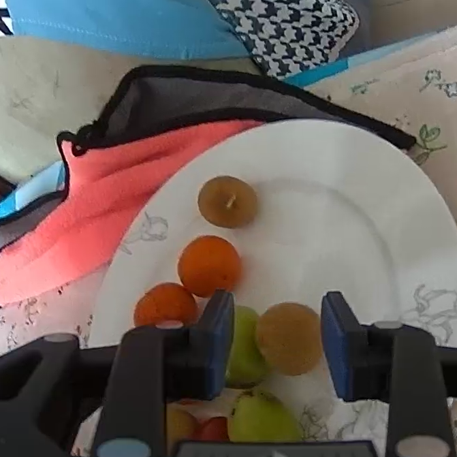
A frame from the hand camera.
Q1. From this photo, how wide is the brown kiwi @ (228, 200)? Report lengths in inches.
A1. Somewhere near 1.2 in.

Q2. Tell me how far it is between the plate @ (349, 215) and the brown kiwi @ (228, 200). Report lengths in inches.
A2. Somewhere around 2.3 in.

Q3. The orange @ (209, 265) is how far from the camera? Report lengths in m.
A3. Its depth is about 0.231 m.

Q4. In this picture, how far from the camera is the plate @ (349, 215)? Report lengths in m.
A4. Maybe 0.225 m.

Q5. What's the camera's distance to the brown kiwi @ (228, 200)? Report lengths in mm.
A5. Roughly 243 mm.

